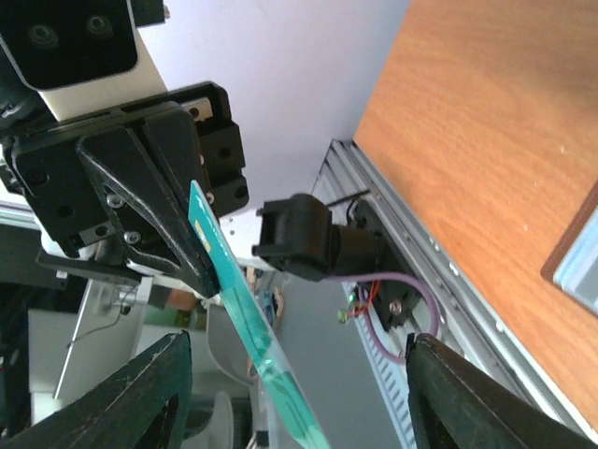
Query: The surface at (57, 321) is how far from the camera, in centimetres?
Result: 284.1 centimetres.
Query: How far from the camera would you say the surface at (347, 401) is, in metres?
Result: 0.466 metres.
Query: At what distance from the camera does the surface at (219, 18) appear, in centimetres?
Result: 56.8 centimetres.
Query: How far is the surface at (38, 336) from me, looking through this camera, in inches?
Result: 112.3 inches.
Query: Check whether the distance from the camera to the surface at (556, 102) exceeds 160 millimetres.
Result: Yes.
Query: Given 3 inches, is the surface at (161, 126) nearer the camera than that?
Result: No.
